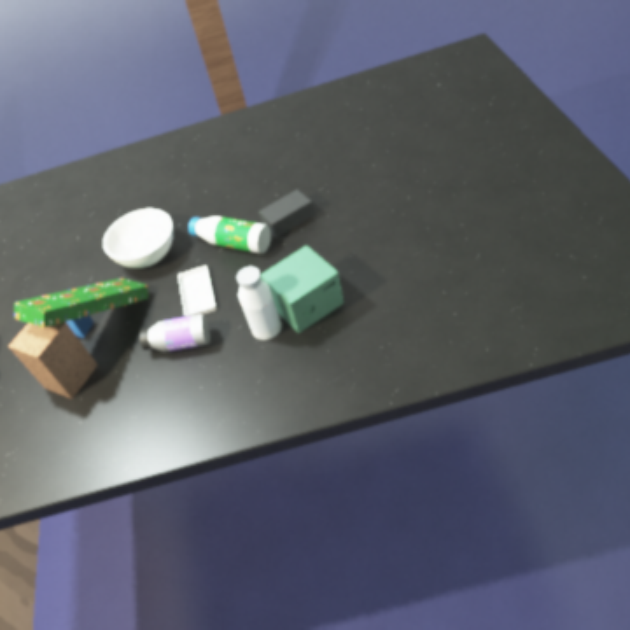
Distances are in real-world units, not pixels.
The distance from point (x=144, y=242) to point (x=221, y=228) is 0.162 m.
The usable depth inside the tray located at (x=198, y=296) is 0.008 m.
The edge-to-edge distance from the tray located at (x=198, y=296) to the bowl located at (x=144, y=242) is 0.046 m.
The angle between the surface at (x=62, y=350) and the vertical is 0°.
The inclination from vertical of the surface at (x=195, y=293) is 89°.
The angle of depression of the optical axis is 49°.
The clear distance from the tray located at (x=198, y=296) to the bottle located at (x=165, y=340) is 0.026 m.
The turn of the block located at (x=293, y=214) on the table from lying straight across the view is 34°.
